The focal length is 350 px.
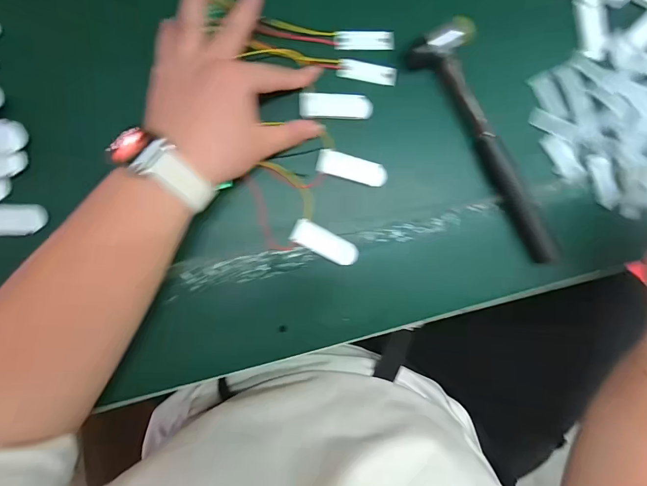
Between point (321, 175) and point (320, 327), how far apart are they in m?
0.143

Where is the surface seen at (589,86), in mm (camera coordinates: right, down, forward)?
(263, -155, 342)

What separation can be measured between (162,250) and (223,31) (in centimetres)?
18.0

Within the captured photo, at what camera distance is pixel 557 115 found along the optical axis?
13.33 inches

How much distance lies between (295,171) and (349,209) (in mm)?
58

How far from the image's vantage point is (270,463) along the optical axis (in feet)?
0.747

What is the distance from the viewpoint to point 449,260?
0.341 m

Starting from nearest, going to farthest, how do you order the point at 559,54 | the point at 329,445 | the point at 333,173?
1. the point at 329,445
2. the point at 333,173
3. the point at 559,54

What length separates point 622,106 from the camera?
342 millimetres

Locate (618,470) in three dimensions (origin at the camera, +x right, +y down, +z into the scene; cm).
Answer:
(25.0, 19.3, 29.2)

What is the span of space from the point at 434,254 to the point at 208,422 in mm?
248

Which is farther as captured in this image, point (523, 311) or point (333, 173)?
point (523, 311)

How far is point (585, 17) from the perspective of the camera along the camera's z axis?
337 mm

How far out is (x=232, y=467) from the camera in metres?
0.220

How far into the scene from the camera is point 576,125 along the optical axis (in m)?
0.338

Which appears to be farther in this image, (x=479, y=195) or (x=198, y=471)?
(x=479, y=195)

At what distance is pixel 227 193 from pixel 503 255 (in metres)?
0.264

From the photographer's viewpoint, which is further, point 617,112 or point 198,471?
point 617,112

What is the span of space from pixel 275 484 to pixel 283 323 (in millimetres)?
128

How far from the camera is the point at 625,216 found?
350mm

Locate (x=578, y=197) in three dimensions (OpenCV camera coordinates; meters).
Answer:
(0.254, -0.045, 0.344)

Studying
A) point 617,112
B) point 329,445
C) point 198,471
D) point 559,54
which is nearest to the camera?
point 198,471

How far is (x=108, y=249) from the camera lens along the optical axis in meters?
0.224
